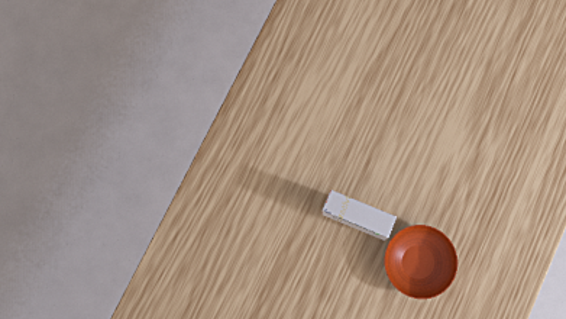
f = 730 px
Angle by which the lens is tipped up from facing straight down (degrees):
10
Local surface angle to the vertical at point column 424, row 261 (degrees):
90
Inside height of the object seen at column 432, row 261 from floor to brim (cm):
3
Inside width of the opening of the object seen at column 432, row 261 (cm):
9
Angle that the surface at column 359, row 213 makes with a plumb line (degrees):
90
